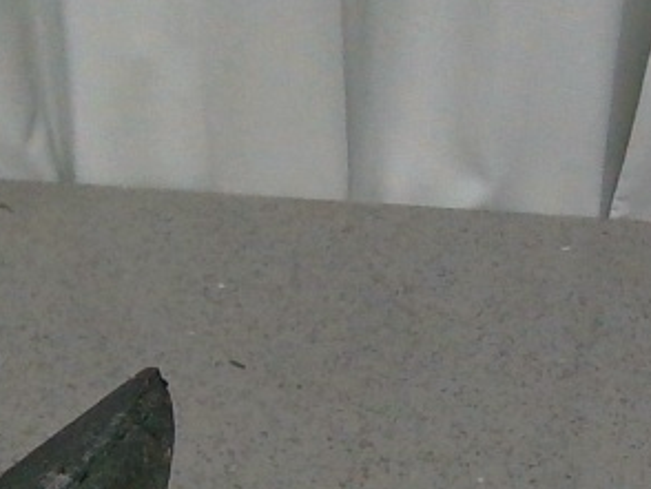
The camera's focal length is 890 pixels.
nearest to cam (the surface at (388, 273)|the surface at (623, 399))	the surface at (623, 399)
the surface at (395, 315) to the surface at (406, 268) dist	2in
less depth (the surface at (406, 268) vs the surface at (16, 419))	the surface at (16, 419)
3D distance between the surface at (56, 421) and the surface at (384, 277)	8in
